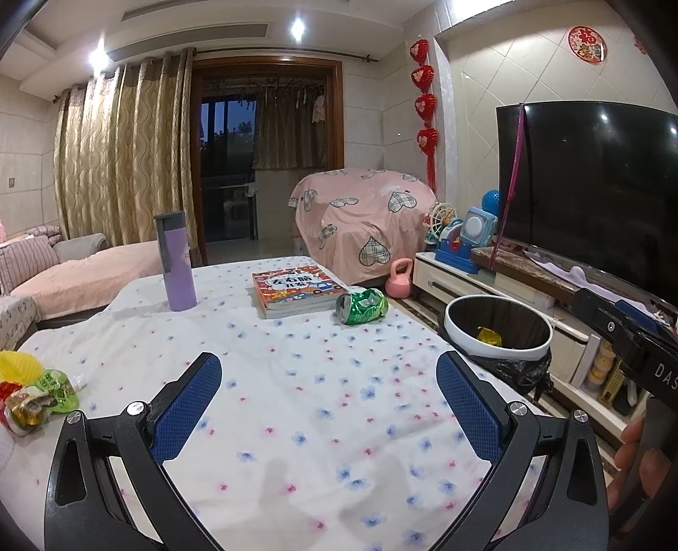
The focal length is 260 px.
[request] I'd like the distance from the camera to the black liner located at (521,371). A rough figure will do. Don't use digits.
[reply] Twenty-six centimetres.
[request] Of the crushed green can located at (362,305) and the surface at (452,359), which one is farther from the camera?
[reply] The crushed green can located at (362,305).
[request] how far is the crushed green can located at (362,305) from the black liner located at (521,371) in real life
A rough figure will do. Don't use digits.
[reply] Twenty-eight centimetres.
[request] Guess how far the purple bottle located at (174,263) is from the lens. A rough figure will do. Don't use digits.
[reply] Forty-four centimetres.
